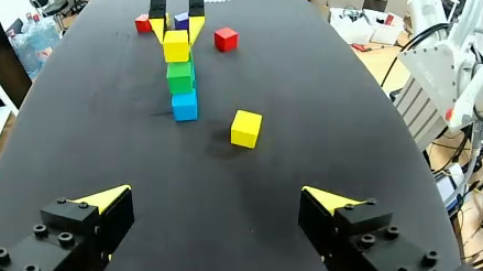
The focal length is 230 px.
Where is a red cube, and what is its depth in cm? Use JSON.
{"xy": [224, 36], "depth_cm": 39.7}
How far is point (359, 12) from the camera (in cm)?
172.4
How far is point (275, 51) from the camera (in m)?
0.42
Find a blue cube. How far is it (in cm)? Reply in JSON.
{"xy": [184, 103], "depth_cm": 29.3}
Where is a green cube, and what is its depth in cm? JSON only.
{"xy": [178, 75], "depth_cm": 28.5}
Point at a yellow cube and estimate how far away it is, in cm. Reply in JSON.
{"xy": [247, 122], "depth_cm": 27.0}
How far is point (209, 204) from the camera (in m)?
0.23
